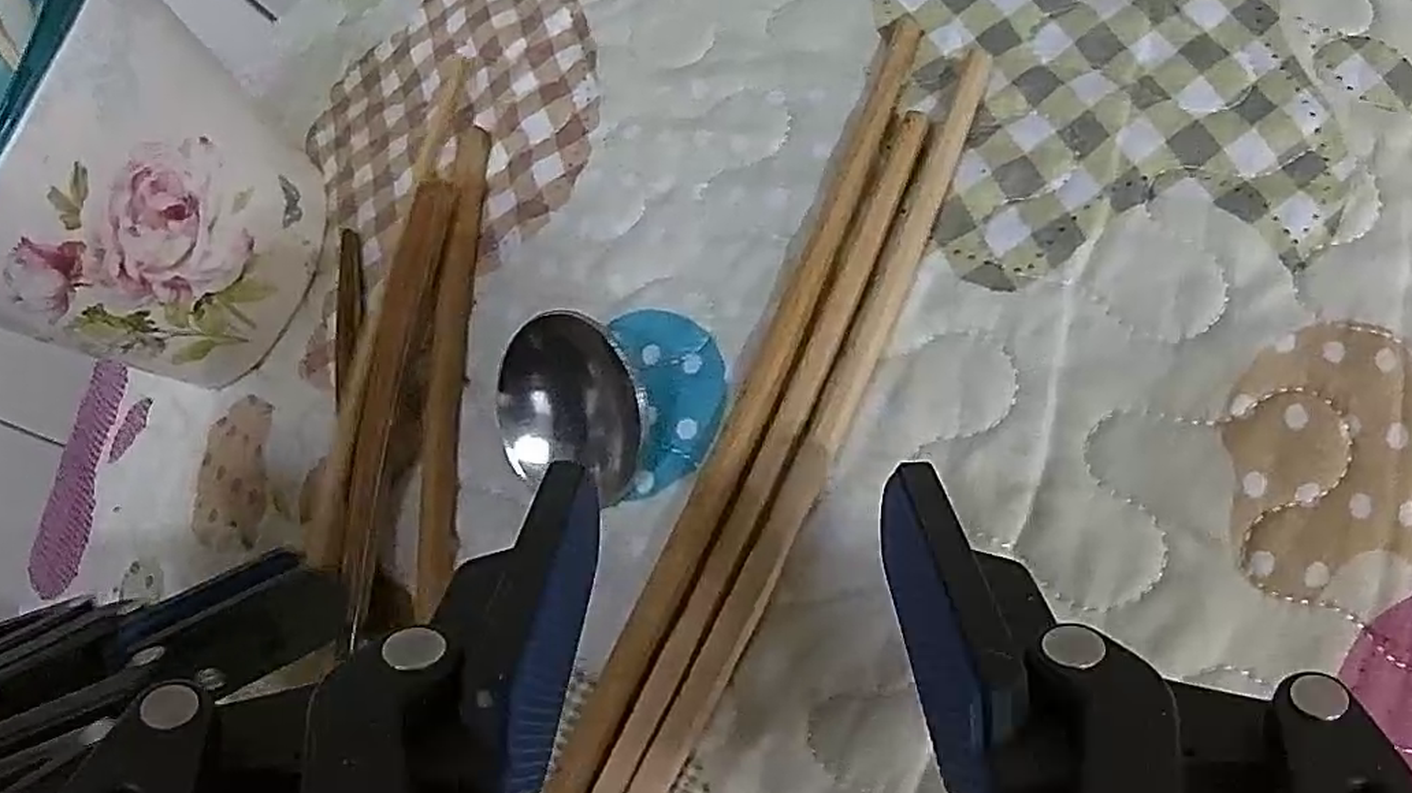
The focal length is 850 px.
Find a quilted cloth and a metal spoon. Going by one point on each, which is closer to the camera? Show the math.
Quilted cloth: at (1360, 331), depth ≈ 12.2 cm
Metal spoon: at (569, 405), depth ≈ 16.0 cm
Comparison: 12.2 < 16.0
Closer: quilted cloth
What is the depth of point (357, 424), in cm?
19.4
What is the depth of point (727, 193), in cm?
19.1
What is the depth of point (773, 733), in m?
0.137
